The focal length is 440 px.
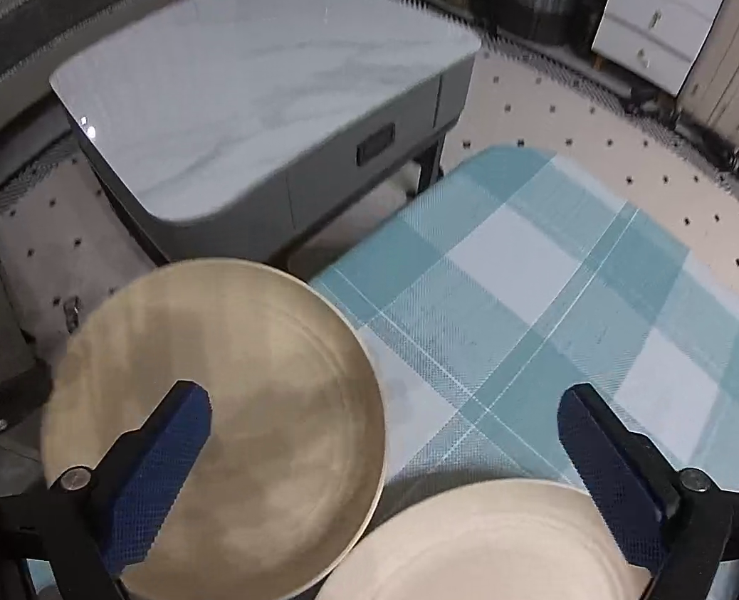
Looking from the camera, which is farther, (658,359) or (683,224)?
(683,224)

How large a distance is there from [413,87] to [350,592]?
56.0 cm

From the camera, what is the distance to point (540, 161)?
1.129ft

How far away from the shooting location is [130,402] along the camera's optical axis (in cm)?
22.5

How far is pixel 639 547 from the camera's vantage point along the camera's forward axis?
0.207ft

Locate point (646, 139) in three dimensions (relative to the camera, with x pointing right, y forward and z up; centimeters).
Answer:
(84.9, 107.8, 47.7)

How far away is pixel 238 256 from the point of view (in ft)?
1.608

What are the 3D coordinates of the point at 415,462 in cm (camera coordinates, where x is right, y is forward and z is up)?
(2.4, 22.6, -8.8)

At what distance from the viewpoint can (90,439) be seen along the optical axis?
0.205 meters

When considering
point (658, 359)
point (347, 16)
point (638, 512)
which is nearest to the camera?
point (638, 512)

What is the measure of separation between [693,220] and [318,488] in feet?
3.904

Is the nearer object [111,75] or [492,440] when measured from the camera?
[492,440]

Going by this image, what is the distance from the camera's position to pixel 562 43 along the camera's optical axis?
1320mm

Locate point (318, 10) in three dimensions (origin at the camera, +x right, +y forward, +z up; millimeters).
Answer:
(-94, 646, 508)

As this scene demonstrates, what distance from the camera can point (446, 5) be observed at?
1441mm

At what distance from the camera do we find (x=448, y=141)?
99.5cm

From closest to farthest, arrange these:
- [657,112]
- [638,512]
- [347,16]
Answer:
1. [638,512]
2. [347,16]
3. [657,112]

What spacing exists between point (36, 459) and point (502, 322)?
48.7 centimetres

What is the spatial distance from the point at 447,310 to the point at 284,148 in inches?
11.49

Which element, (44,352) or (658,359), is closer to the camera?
(658,359)

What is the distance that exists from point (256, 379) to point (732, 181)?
153.9 centimetres

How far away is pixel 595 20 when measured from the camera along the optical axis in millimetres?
1120

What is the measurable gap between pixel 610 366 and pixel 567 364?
1.31 inches
